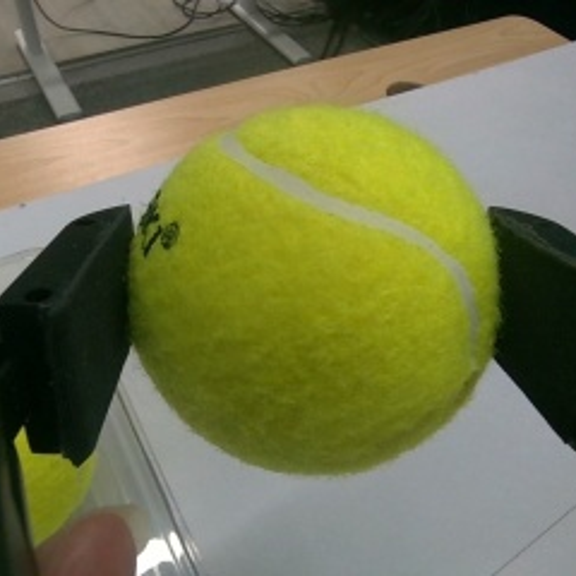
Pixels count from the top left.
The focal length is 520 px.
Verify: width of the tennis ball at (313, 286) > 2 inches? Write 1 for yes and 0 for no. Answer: 1
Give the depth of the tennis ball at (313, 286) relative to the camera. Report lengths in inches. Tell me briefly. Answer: In camera coordinates, the tennis ball at (313, 286) has a depth of 3.1 inches.
